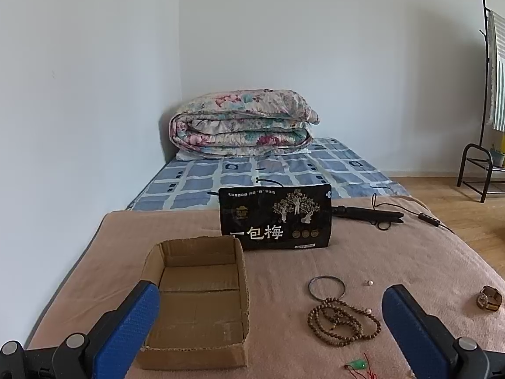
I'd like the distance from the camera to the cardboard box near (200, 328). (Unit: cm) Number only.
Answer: 38.2
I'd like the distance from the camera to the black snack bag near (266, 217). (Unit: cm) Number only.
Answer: 56.4
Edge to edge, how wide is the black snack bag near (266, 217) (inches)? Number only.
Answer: 5.3
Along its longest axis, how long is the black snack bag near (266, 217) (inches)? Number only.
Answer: 9.2
